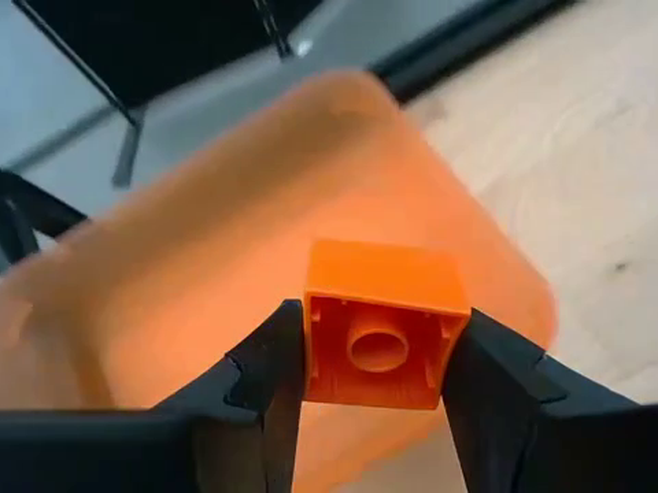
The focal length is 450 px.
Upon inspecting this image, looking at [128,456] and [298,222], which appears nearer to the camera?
[128,456]

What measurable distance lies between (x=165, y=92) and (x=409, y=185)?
4.487 feet

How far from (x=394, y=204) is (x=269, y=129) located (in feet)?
0.242

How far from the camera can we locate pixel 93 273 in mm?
196

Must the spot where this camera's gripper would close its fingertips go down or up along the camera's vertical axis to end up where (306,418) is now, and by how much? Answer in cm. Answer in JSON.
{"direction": "down", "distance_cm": 5.6}

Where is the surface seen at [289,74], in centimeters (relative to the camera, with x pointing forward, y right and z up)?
(135.0, -11.9, 52.2)

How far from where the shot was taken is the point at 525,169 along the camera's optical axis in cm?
21.3

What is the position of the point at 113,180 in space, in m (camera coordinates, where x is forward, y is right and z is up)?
(1.374, -0.676, 0.208)

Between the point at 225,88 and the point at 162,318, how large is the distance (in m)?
1.305

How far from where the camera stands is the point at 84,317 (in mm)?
216

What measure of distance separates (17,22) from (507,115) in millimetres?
2225

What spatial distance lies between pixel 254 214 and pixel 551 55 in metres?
0.174

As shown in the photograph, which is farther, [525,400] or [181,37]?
[181,37]

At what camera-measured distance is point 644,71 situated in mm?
216

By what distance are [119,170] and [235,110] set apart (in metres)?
0.409

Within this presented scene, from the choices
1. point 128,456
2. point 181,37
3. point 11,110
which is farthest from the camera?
point 11,110

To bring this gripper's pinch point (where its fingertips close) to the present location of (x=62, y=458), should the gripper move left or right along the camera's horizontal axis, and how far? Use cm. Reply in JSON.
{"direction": "left", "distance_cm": 3.0}

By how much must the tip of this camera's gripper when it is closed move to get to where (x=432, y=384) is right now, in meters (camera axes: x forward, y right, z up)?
(-0.015, 0.014, -0.009)

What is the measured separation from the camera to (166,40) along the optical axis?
48.43 inches

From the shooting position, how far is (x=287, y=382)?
78 mm

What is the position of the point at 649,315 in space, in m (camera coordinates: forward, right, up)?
(0.180, 0.130, -0.028)

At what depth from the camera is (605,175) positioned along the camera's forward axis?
0.203 metres

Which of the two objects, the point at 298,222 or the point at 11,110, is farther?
the point at 11,110

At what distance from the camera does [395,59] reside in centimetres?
22.8

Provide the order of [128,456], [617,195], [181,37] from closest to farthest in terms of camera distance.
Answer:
1. [128,456]
2. [617,195]
3. [181,37]

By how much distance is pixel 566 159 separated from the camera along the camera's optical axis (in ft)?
0.688

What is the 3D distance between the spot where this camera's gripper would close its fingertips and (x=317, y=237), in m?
0.117
